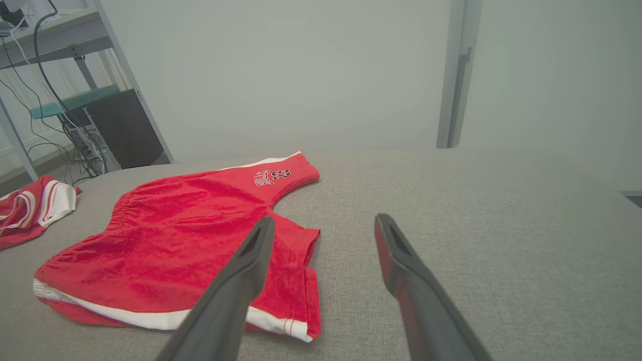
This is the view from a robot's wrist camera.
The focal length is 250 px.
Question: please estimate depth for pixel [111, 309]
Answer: approximately 0.220 m

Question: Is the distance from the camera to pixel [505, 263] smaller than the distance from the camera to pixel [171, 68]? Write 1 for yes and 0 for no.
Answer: 1

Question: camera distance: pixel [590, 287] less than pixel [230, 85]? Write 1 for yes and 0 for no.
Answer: 1

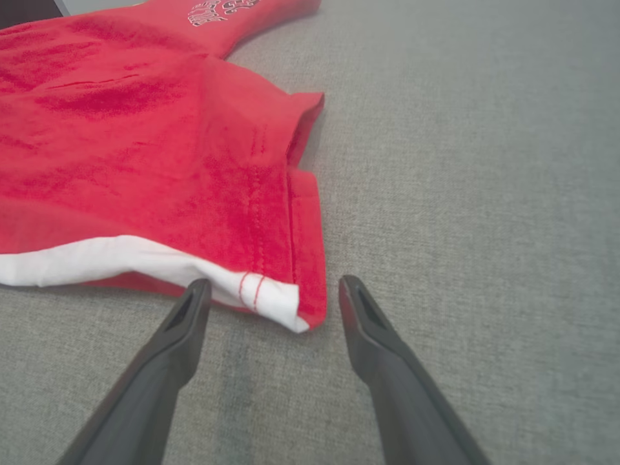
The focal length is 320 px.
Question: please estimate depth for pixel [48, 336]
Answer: approximately 0.123 m

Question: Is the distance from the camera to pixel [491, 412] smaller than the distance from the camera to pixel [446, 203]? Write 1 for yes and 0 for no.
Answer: 1

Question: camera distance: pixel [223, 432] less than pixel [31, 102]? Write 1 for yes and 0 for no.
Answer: 1

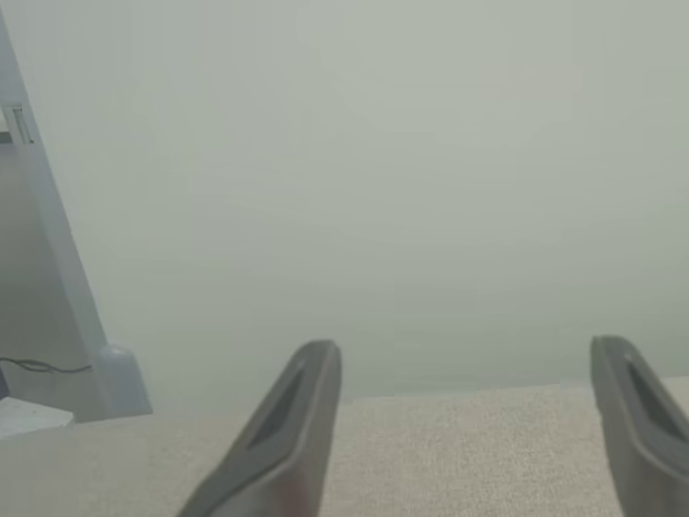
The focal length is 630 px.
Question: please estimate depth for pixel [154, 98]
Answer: approximately 0.642 m

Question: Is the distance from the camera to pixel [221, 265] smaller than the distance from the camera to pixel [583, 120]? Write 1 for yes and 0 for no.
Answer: 0

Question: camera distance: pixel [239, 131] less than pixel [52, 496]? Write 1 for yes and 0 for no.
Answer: 0

